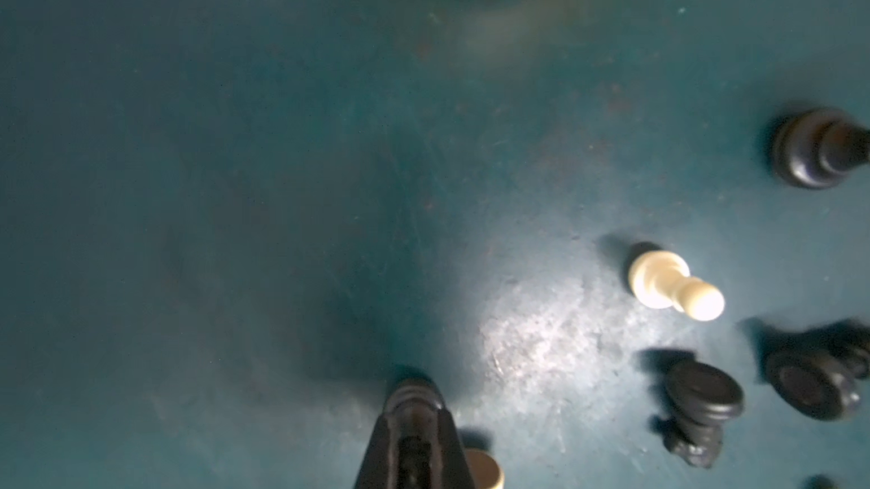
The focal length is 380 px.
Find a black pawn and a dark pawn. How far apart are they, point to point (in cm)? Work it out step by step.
Black pawn: at (818, 363), depth ≈ 10.3 cm
Dark pawn: at (705, 394), depth ≈ 10.5 cm
Gap in the image plane ≈ 3.1 cm
Depth gap = 10.5 − 10.3 = 0.2 cm
Straight-line distance = √(gap in the image plane² + depth gap²) = √(3.1² + 0.2²) = 3.1 cm
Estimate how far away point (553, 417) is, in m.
0.118
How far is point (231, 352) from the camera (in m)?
0.117
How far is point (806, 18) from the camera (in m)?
0.104
